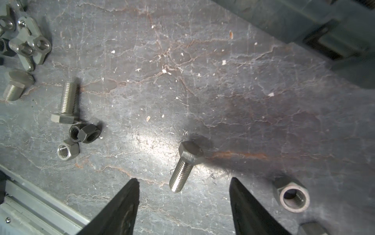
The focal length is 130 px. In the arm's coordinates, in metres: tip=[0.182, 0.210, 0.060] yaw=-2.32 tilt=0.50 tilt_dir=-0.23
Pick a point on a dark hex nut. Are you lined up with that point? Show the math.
Dark hex nut: pixel (292, 195)
Spot straight below the gripper: (191, 167)
Gap right in the image: about 0.091 m
Gap up in the image: about -0.023 m
Image right, in the arm's axes = (cos(yaw), sin(yaw)) = (cos(-2.32), sin(-2.32)) = (-0.681, -0.732)
Image up, in the arm's axes = (-sin(yaw), cos(yaw)) = (0.732, -0.681)
Move = gap right * image right + gap up * image up = 0.091 * (-0.681, -0.732) + (-0.023) * (0.732, -0.681) = (-0.079, -0.051) m
New position = tip + move = (0.182, 0.210) + (-0.079, -0.051) = (0.103, 0.159) m
Distance to move = sqrt((-0.079)^2 + (-0.051)^2) = 0.094 m
Lined up (within 0.02 m)? 0.094 >= 0.02, so no
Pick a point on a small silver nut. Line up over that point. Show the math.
Small silver nut: pixel (68, 149)
Spot straight below the gripper: (191, 167)
Gap right in the image: about -0.168 m
Gap up in the image: about 0.003 m
Image right, in the arm's axes = (cos(yaw), sin(yaw)) = (cos(-2.32), sin(-2.32)) = (-0.681, -0.732)
Image up, in the arm's axes = (-sin(yaw), cos(yaw)) = (0.732, -0.681)
Move = gap right * image right + gap up * image up = -0.168 * (-0.681, -0.732) + 0.003 * (0.732, -0.681) = (0.117, 0.121) m
New position = tip + move = (0.182, 0.210) + (0.117, 0.121) = (0.299, 0.331) m
Distance to move = sqrt(0.117^2 + 0.121^2) = 0.168 m
Lined up before the move (within 0.02 m)? 0.168 >= 0.02, so no
